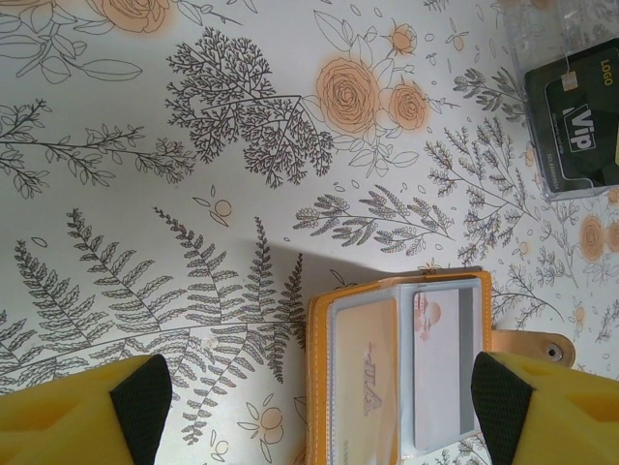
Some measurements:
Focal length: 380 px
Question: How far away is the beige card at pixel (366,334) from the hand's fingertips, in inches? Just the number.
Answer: 3.2

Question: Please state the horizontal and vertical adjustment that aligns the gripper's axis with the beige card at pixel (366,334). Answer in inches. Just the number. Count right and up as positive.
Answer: 0.9, -1.8

